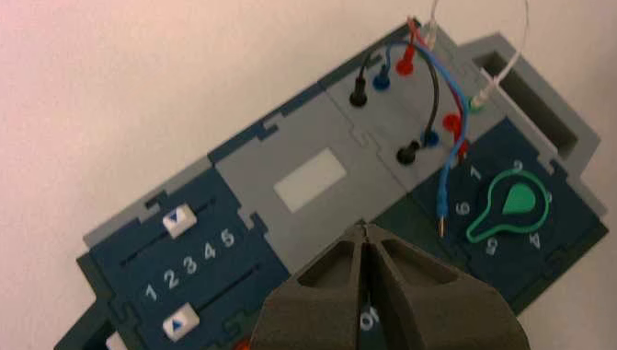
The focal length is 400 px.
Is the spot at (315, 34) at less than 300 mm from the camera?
no

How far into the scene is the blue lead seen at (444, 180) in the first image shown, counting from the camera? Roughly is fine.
253 mm

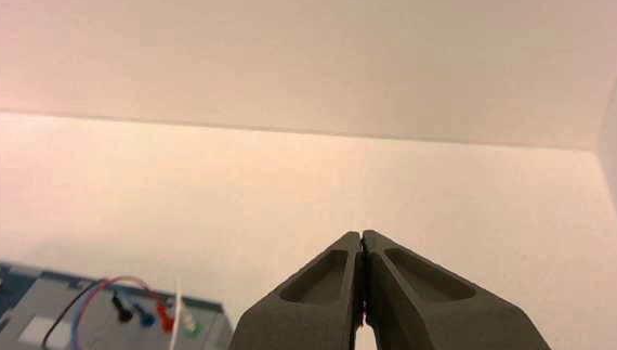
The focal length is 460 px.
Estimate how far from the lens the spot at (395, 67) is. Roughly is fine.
636 mm

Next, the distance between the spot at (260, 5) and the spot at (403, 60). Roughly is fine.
208 mm

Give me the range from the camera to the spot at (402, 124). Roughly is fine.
693 mm

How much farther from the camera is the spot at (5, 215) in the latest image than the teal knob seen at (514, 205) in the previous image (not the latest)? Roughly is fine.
422 mm

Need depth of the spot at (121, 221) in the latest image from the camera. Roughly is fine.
639 mm

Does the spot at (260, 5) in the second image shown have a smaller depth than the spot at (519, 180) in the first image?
no

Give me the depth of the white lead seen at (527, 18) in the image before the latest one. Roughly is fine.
410 mm

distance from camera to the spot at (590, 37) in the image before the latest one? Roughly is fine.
393 mm

